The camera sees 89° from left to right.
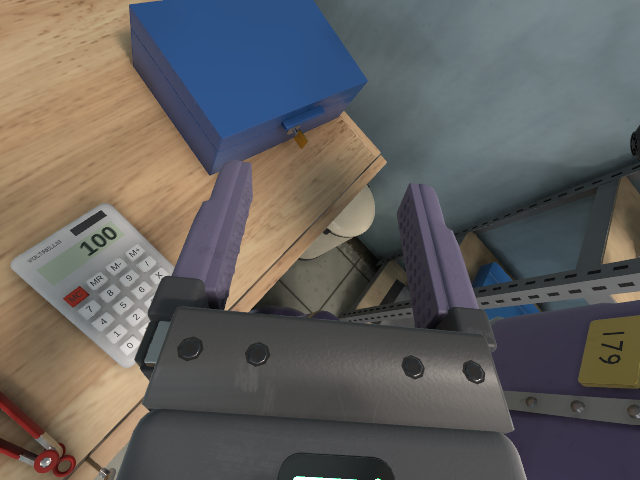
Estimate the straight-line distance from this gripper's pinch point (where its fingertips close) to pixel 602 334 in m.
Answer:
0.284

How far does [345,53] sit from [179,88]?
0.801 feet

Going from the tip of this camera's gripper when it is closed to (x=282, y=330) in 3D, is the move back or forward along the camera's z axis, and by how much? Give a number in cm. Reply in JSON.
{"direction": "back", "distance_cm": 6.0}

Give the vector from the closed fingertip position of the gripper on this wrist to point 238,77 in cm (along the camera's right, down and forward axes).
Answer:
(-9.7, -16.7, 25.0)

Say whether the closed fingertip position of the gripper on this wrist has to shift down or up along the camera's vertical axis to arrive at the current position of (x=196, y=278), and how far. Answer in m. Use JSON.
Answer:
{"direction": "down", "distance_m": 0.030}

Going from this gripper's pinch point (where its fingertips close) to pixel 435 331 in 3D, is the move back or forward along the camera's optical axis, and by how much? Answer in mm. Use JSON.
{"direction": "back", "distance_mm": 56}

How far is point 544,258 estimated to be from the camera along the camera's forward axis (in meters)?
1.015

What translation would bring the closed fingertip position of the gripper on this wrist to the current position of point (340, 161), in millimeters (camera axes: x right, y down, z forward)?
(30, -106, 400)

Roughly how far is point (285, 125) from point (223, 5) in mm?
161

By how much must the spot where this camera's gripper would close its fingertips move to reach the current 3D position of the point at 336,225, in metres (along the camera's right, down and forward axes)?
(0.049, -0.026, 0.908)

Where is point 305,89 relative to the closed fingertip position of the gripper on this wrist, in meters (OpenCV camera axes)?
(-0.022, -0.172, 0.291)

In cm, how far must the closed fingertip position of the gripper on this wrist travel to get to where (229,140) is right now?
27.1

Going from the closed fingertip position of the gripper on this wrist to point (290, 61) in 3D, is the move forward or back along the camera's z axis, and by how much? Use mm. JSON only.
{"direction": "forward", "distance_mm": 293}

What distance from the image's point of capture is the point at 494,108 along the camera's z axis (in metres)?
0.824

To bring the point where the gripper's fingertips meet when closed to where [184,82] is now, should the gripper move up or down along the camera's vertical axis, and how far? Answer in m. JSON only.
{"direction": "up", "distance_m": 0.146}

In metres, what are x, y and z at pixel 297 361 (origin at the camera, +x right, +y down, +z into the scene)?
(-0.004, 0.024, 0.065)

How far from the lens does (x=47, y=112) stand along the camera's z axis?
0.362 metres

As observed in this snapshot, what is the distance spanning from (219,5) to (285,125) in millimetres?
161

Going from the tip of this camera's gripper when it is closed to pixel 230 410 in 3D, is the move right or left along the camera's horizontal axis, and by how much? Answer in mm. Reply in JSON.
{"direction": "left", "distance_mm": 19}

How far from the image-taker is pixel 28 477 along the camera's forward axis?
27.8 centimetres
